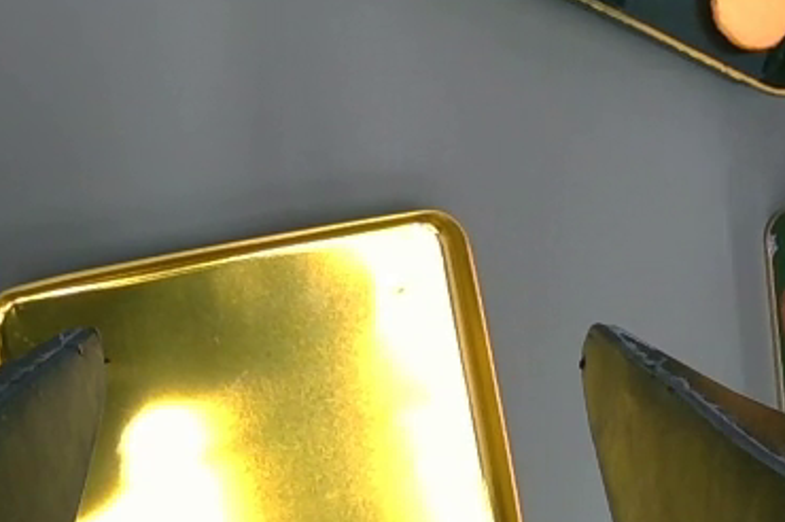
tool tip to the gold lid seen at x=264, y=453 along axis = 52mm
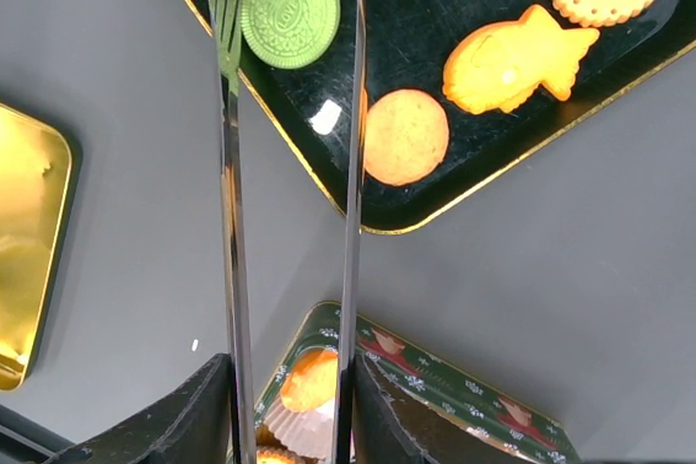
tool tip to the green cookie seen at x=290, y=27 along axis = 151mm
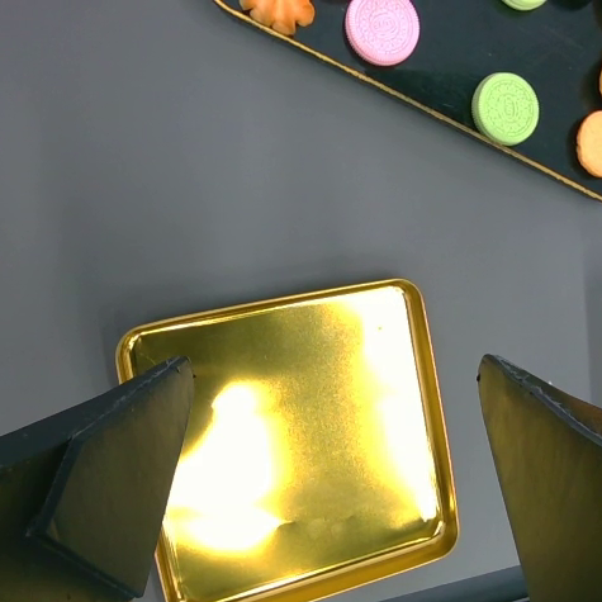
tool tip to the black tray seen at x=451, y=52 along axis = 235mm
